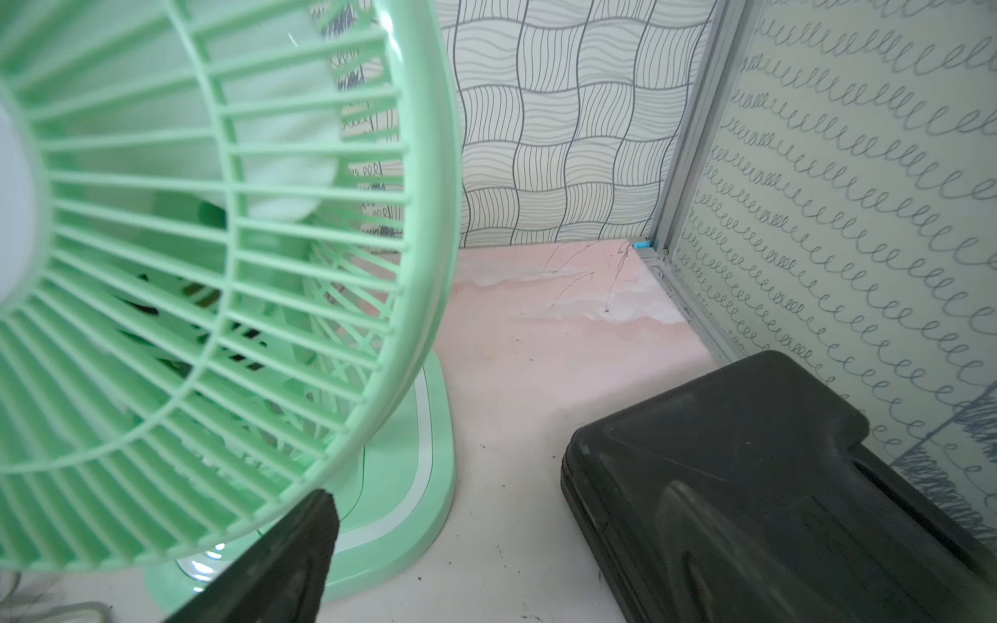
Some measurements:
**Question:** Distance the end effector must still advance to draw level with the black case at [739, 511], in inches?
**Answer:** Approx. 2.2 inches.

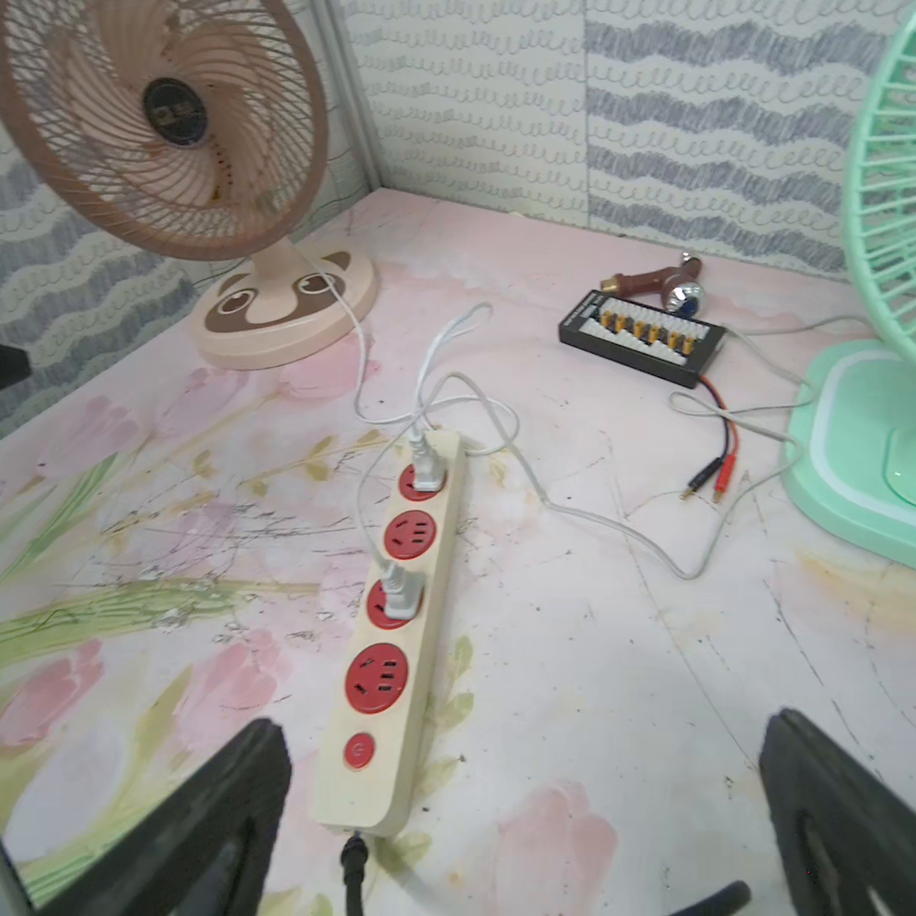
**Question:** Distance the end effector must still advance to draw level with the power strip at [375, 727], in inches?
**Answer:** Approx. 4.8 inches.

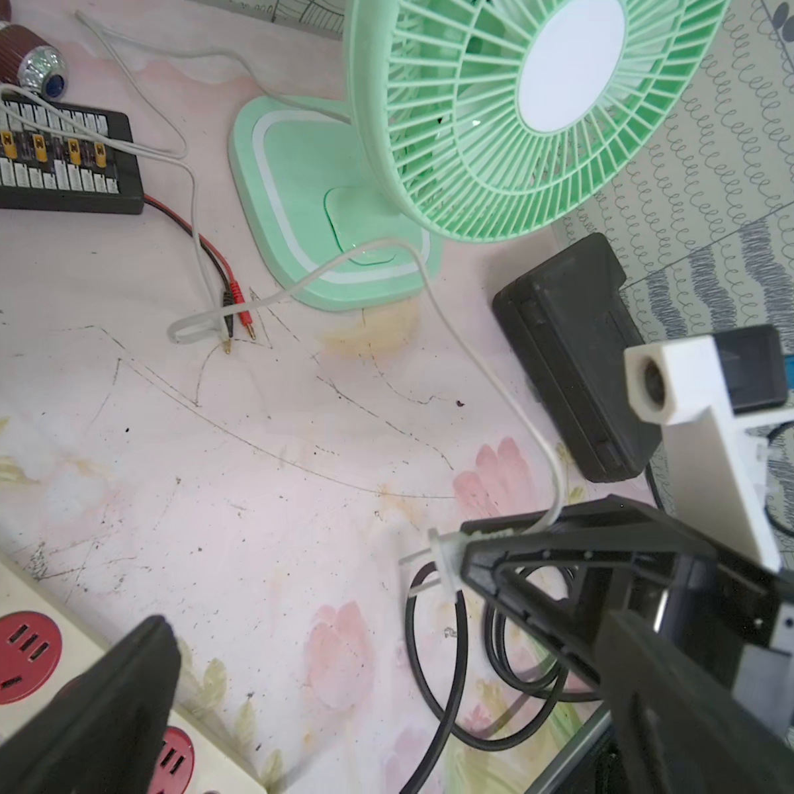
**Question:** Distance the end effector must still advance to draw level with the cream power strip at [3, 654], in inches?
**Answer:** Approx. 2.9 inches.

